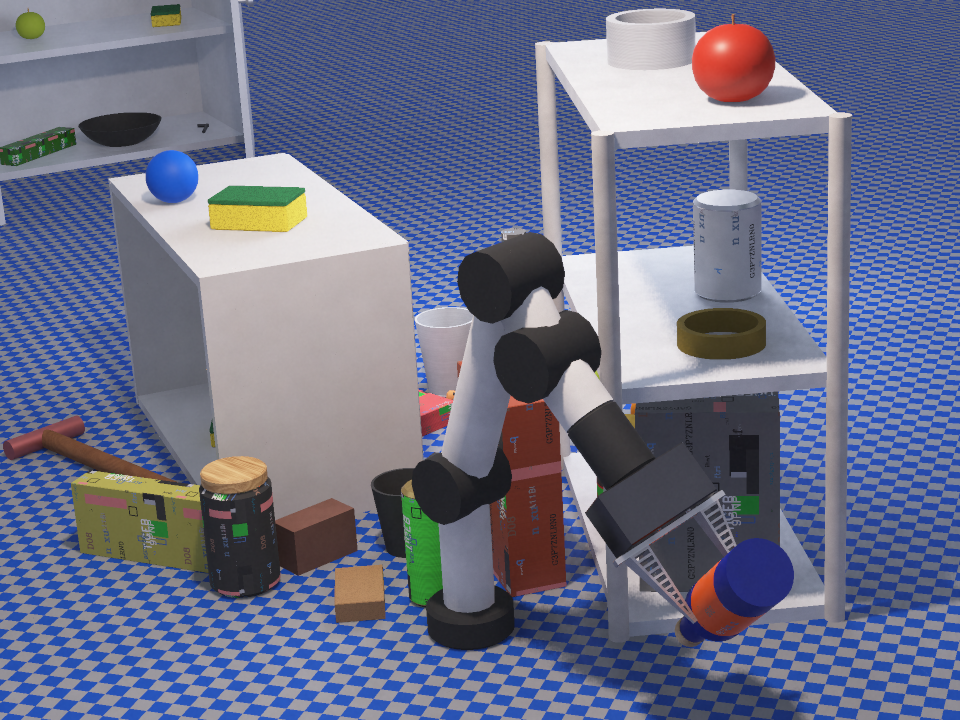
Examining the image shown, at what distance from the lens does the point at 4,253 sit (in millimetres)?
3402

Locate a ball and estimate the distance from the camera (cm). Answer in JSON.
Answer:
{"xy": [171, 176], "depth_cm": 238.4}

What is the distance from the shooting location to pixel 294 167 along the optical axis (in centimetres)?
256.3

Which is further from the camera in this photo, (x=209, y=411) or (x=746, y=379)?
(x=209, y=411)

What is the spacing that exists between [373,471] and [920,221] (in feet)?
4.560

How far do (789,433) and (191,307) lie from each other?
0.838 m

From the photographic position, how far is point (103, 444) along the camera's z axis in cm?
253.2

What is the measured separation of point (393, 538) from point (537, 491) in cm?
21.4

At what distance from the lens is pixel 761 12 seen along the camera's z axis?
518.6 cm

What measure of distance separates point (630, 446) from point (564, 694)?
279mm

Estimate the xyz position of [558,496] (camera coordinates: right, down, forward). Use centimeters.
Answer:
(8.4, 14.6, 203.6)

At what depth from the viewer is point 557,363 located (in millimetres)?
1752

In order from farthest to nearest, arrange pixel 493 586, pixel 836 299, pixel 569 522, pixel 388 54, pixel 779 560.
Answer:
pixel 388 54
pixel 569 522
pixel 493 586
pixel 836 299
pixel 779 560

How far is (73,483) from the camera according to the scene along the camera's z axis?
2.189 metres

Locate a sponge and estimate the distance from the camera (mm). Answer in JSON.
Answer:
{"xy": [257, 208], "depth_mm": 2270}

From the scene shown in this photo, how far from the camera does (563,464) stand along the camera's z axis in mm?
2369

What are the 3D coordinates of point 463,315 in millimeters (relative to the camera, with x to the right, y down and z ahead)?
(-23, -62, 2651)

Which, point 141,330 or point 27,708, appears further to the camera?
point 141,330

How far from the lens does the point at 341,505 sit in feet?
7.143
